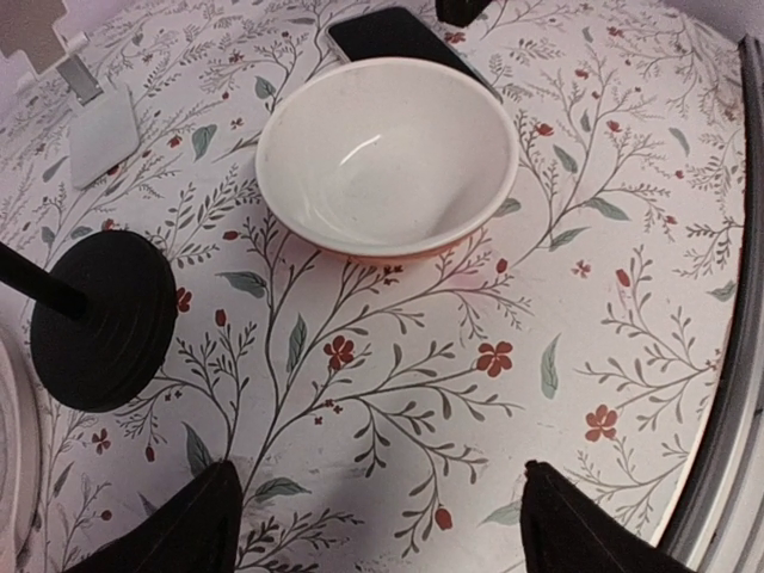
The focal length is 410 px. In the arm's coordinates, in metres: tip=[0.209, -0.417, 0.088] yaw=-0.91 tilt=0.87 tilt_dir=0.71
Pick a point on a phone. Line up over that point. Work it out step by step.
Phone: at (388, 32)
Spot straight below the gripper: (391, 473)
Gap right in the picture ≈ 0.004 m
Gap up in the picture ≈ 0.293 m
Picture right, in the arm's axes = (cos(yaw), sin(yaw)) = (cos(-0.91), sin(-0.91)) = (0.614, -0.790)
Picture up, in the arm's axes = (-sin(yaw), cos(yaw)) = (0.790, 0.614)
Move = gap right × picture right + gap up × picture up = 0.004 × (0.614, -0.790) + 0.293 × (0.790, 0.614) = (0.234, 0.177) m
Target = tip + move = (0.209, -0.417) + (0.234, 0.177) = (0.443, -0.240) m
Distance to move = √(0.234² + 0.177²) = 0.293 m
Lined up before the move (within 0.02 m)? 0.293 ≥ 0.02, so no
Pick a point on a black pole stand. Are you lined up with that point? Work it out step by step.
Black pole stand: at (104, 315)
Spot straight below the gripper: (391, 473)
Gap right in the picture ≈ -0.154 m
Gap up in the picture ≈ 0.069 m
Picture right, in the arm's axes = (cos(yaw), sin(yaw)) = (cos(-0.91), sin(-0.91)) = (0.614, -0.790)
Picture up, in the arm's axes = (-sin(yaw), cos(yaw)) = (0.790, 0.614)
Move = gap right × picture right + gap up × picture up = -0.154 × (0.614, -0.790) + 0.069 × (0.790, 0.614) = (-0.040, 0.164) m
Target = tip + move = (0.209, -0.417) + (-0.040, 0.164) = (0.169, -0.253) m
Distance to move = √((-0.040)² + 0.164²) = 0.169 m
Lined up (within 0.02 m)? 0.169 ≥ 0.02, so no
